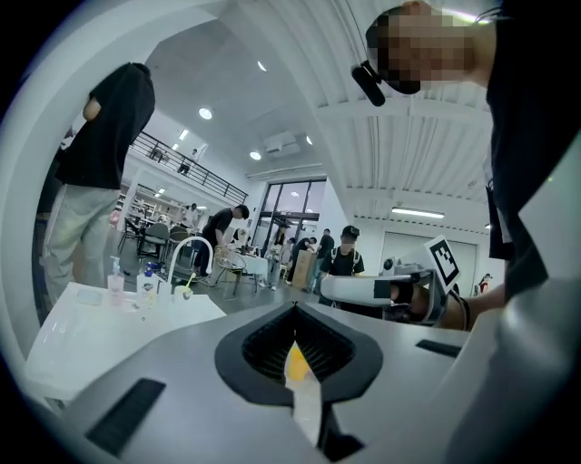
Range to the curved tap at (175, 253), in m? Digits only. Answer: 0.486
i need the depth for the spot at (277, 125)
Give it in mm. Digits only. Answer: 4010
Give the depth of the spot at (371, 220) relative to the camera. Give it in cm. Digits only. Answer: 414.0
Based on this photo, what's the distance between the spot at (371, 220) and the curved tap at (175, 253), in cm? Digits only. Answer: 484.3
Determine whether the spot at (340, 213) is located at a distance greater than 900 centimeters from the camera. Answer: no
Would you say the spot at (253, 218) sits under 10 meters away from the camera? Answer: yes
